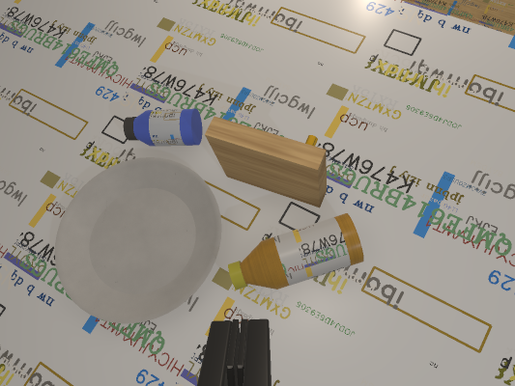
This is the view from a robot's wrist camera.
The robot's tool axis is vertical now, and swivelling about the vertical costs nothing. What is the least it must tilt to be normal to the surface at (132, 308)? 25°
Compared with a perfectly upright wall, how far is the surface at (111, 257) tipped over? 90°
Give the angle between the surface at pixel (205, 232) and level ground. 24°
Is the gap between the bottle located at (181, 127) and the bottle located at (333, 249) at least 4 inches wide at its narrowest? Yes
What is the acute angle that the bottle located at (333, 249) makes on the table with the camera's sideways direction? 16°
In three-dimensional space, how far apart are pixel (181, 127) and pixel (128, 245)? 6 inches
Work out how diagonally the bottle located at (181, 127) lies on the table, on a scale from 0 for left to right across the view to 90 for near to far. 4°
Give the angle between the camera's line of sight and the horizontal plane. 65°
